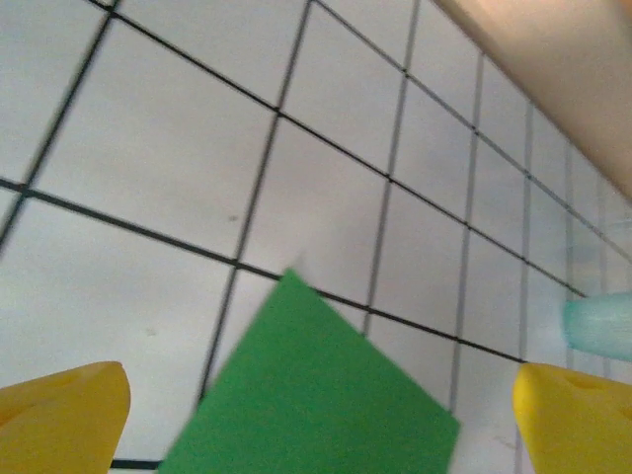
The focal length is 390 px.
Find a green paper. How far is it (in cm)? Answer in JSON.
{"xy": [306, 399], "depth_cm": 22.5}
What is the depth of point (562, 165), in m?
0.484
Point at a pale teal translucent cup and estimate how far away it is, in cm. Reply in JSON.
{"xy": [597, 321], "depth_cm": 39.0}
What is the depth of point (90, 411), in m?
0.079
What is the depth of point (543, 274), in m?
0.414
